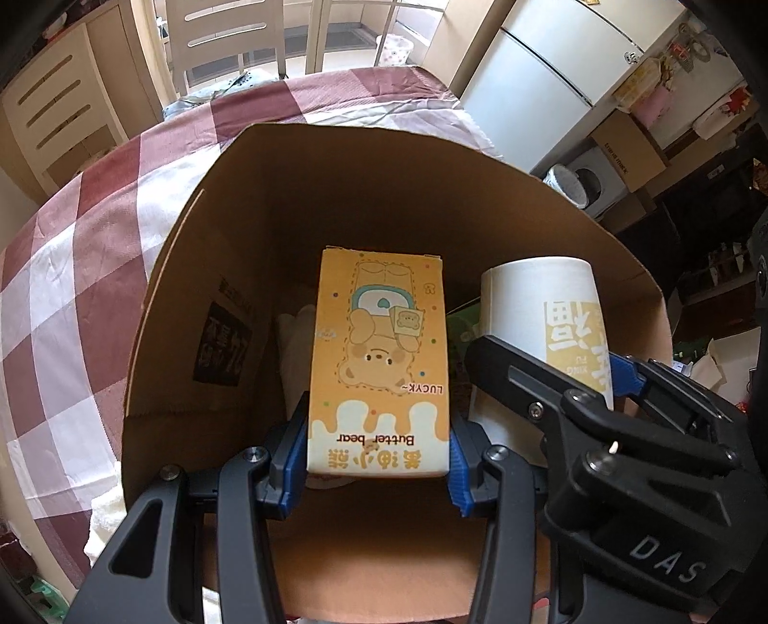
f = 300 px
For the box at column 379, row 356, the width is four centimetres.
